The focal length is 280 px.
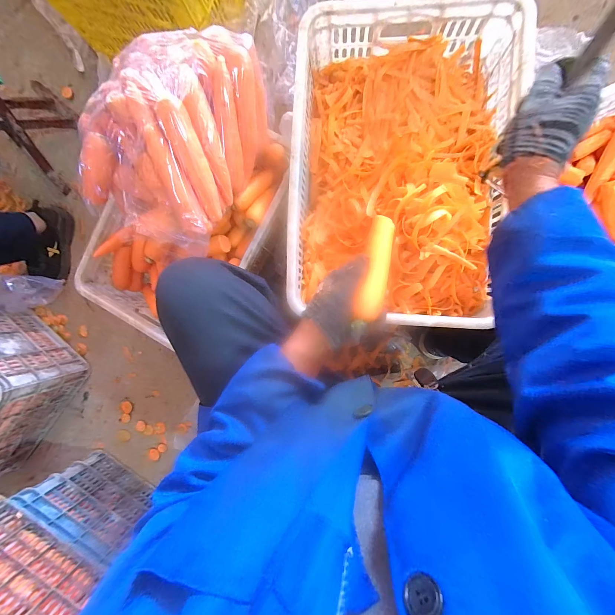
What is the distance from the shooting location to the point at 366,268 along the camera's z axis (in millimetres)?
361

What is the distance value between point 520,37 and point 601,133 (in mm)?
308

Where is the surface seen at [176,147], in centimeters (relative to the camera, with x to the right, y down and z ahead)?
(-20.3, -24.8, 43.3)

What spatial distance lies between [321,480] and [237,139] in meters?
0.544

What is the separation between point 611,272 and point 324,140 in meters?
0.577

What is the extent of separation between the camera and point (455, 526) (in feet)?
0.556

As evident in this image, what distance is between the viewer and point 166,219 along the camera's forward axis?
48.4cm

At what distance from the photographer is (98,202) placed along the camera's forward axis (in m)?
0.557

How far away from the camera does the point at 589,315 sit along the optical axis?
0.256 metres

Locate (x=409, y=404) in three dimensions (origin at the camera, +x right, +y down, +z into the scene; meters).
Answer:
(0.107, 0.102, 0.291)

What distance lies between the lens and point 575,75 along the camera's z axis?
1.026 ft

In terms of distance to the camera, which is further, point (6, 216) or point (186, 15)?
point (6, 216)

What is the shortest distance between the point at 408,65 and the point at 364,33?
0.112 metres

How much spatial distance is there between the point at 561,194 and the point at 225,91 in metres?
0.495

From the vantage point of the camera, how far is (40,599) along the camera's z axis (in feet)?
1.919

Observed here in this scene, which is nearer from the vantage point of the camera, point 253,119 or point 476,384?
point 476,384

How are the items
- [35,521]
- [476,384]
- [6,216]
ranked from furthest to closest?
[6,216] → [35,521] → [476,384]

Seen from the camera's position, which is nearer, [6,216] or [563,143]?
[563,143]

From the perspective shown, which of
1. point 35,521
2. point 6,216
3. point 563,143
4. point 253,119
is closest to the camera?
point 563,143

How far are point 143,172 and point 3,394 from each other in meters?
0.719

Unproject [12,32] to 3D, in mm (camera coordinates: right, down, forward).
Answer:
(-1079, -1003, 1016)

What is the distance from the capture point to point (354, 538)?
0.684 ft

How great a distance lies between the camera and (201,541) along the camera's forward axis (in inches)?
7.65
